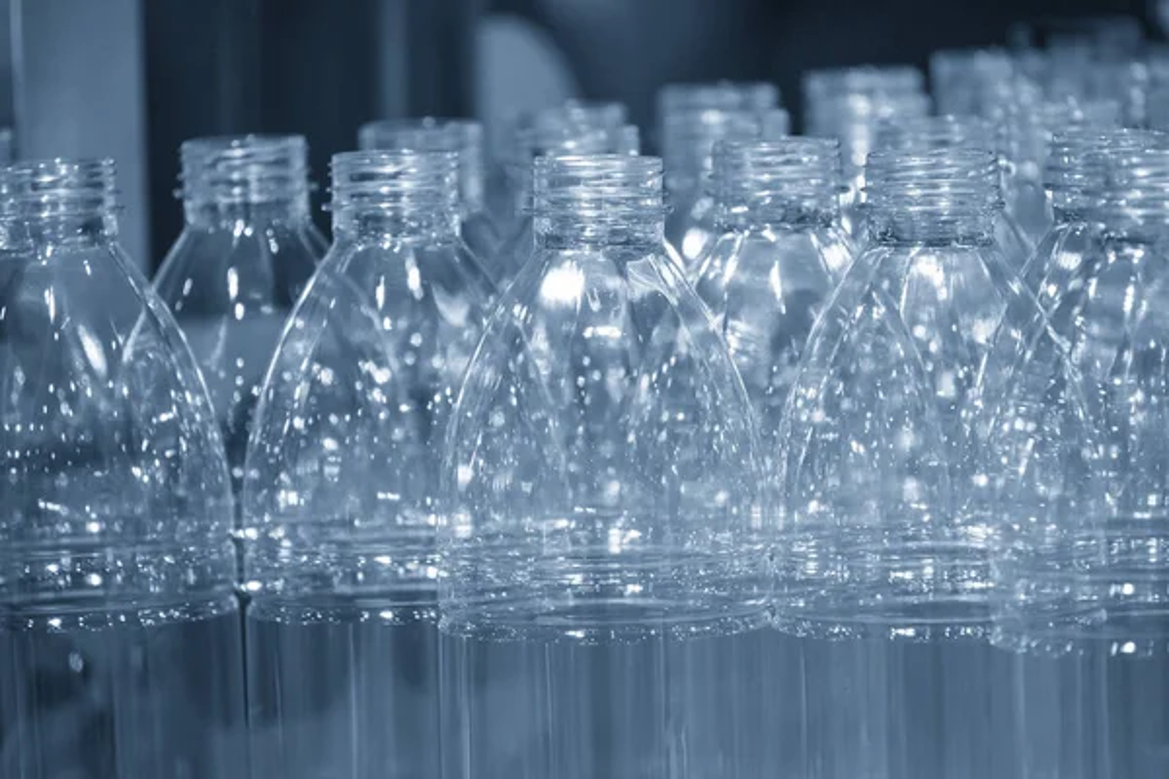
Prompt: Whats the length of the bottle mouth at pixel 934,182
(Unit: cm)
Response: 2.7 cm

